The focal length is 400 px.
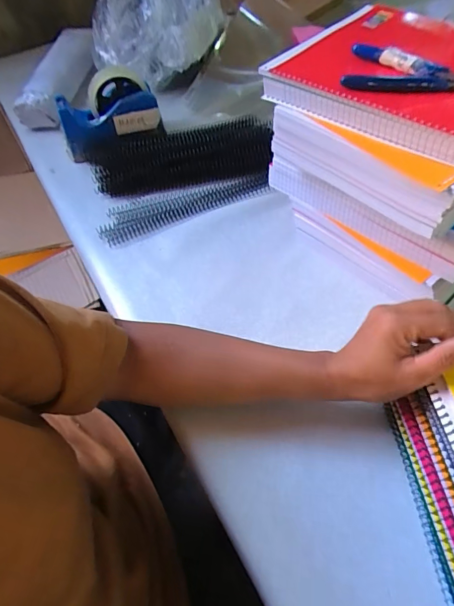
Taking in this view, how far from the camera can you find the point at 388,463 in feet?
1.220

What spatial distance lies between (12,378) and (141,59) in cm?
56.7

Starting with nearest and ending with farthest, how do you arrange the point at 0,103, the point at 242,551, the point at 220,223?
the point at 242,551 → the point at 220,223 → the point at 0,103

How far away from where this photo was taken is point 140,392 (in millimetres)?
370

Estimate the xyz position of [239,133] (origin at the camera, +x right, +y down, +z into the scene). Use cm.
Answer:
(2.0, -26.5, 63.1)

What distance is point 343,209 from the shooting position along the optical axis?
45.7 cm

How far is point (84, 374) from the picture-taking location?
0.329 m

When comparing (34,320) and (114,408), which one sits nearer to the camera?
(34,320)

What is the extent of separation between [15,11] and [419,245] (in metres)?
1.055

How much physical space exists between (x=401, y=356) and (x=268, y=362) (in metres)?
0.111

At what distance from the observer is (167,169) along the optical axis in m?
0.605

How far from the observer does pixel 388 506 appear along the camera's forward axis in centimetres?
35.3

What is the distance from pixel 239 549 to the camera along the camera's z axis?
339mm

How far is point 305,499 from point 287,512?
20mm

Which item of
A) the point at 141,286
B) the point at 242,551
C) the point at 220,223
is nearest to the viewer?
the point at 242,551

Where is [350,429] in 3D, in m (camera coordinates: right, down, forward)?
(0.119, 0.122, 0.390)

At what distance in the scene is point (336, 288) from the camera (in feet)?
1.603

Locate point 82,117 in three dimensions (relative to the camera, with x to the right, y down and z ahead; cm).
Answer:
(-22.7, -29.0, 63.1)

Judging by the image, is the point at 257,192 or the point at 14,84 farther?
the point at 14,84

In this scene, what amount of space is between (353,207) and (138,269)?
26.9cm

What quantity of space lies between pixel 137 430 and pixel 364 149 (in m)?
0.429

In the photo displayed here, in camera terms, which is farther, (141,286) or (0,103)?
(0,103)

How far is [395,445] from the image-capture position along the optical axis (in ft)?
1.235
